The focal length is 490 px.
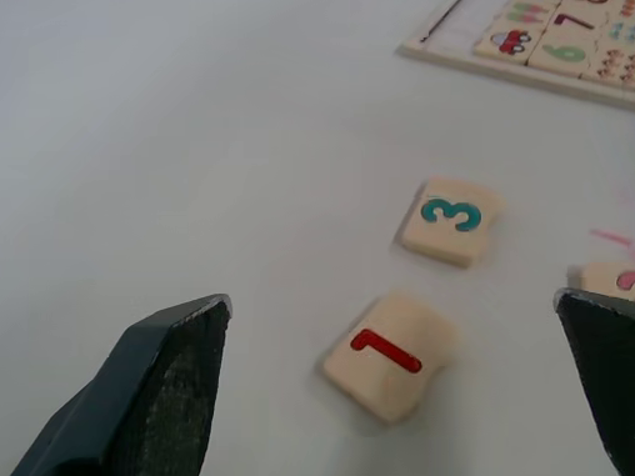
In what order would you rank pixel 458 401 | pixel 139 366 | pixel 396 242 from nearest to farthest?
pixel 139 366, pixel 458 401, pixel 396 242

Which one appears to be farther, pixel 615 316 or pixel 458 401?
pixel 458 401

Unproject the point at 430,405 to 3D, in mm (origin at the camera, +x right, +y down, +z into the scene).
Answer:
(33, 49, 139)

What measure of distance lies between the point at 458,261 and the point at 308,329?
0.059 meters

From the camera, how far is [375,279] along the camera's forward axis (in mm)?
175

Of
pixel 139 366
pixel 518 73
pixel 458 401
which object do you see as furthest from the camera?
pixel 518 73

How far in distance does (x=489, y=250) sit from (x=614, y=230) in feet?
0.167

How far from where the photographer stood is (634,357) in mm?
73

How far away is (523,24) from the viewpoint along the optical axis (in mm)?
293

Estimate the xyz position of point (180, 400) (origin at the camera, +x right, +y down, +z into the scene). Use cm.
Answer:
(-2.1, 2.5, 7.5)

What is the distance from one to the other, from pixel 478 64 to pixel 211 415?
24.5 cm

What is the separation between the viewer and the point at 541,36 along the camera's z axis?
280mm

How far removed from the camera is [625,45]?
0.265 meters

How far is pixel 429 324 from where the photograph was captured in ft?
0.501

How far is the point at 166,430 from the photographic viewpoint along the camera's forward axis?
2.74 inches

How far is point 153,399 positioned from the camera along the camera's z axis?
0.216ft

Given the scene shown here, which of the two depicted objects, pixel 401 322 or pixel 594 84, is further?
pixel 594 84

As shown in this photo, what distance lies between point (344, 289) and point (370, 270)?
1.3 centimetres

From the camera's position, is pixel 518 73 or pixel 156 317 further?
pixel 518 73

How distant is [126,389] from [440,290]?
0.126 meters

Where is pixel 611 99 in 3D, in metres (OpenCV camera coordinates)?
(0.145, -0.068, 0.234)

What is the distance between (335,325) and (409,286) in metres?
0.031

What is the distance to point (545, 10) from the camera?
0.986 ft
